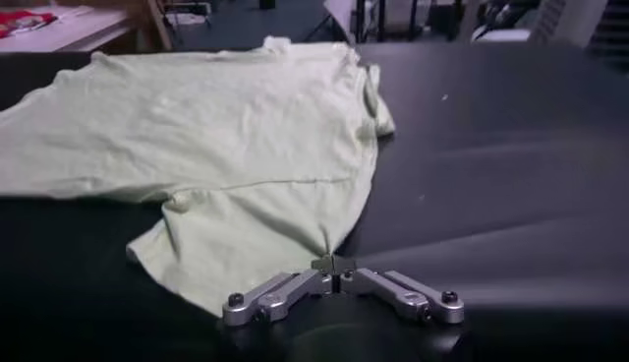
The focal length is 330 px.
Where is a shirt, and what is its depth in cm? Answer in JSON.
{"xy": [227, 139], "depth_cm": 39.5}
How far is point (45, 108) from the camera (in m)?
0.492
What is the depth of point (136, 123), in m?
0.437
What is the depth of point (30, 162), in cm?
37.3
